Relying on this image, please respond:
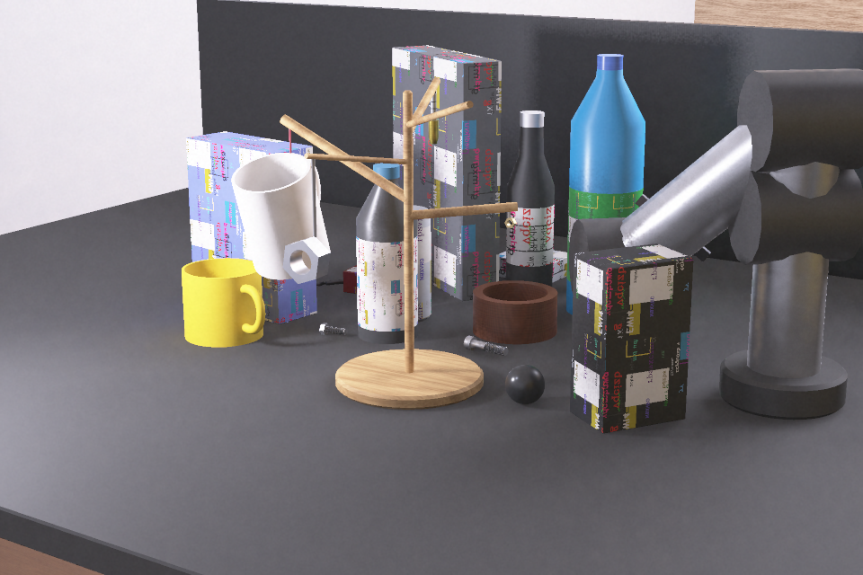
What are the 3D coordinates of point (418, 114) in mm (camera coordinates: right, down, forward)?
(-13, -176, 1414)

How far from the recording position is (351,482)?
1.214 metres

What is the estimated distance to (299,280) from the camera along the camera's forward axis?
4.351ft

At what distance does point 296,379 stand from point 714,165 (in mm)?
484

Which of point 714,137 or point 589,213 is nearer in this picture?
point 589,213

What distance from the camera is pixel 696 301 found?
5.732ft

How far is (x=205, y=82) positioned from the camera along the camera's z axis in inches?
95.51

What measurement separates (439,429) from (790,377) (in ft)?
1.149

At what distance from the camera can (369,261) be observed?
1.563 meters

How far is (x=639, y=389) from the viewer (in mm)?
1325

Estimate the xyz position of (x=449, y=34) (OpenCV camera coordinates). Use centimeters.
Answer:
(2.7, -38.8, 213.5)

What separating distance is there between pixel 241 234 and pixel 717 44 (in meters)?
0.716

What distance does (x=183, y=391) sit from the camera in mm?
1436

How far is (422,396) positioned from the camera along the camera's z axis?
4.530 feet

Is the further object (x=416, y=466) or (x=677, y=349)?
(x=677, y=349)

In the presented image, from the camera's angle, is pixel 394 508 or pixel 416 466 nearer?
pixel 394 508

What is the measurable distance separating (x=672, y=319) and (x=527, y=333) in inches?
11.31
